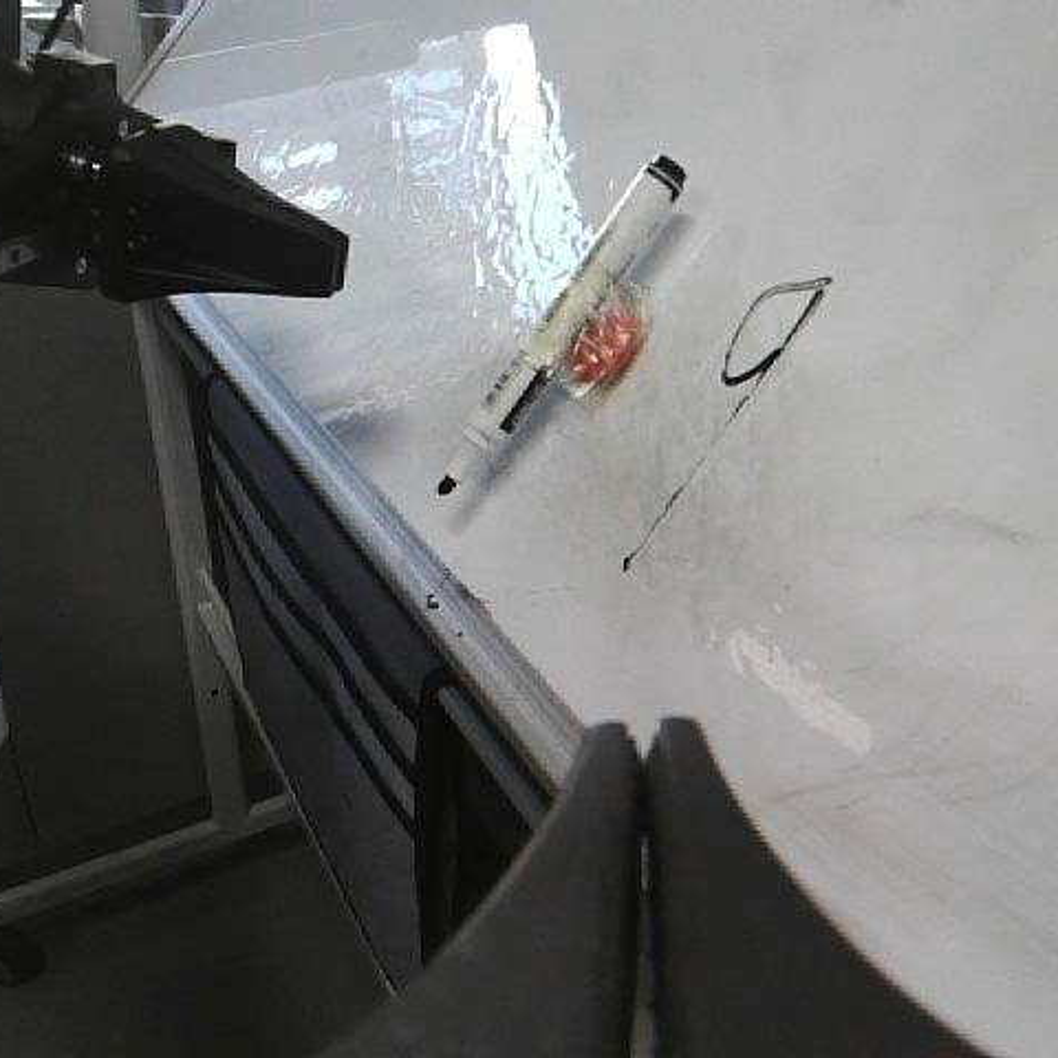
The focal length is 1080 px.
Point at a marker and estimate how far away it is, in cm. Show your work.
Location: (629, 230)
Endpoints: (447, 495), (673, 164)
Apparent span = √((673 − 447)² + (495 − 164)²) = 401 px
Actual span ≈ 14.3 cm
Depth = focal length × actual span / apparent span = 1080 × 14.3 / 401 = 38.5 cm
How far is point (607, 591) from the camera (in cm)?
33.2
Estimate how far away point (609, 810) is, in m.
0.090
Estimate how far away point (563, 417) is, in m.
0.378
